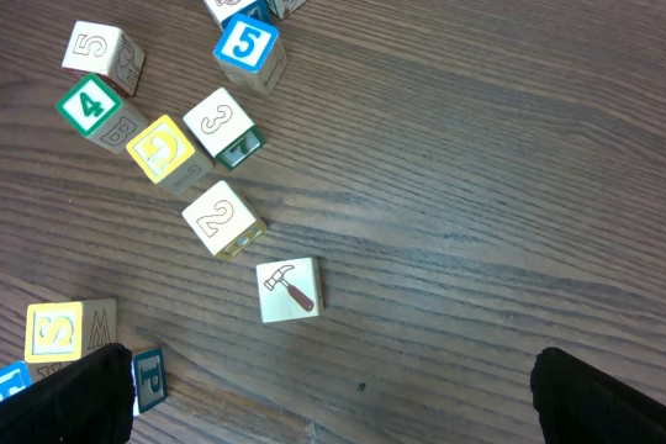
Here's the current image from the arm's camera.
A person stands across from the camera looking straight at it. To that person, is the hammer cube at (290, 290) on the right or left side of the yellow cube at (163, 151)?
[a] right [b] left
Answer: [b] left
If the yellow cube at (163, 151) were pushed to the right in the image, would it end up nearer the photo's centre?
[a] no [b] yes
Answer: [b] yes
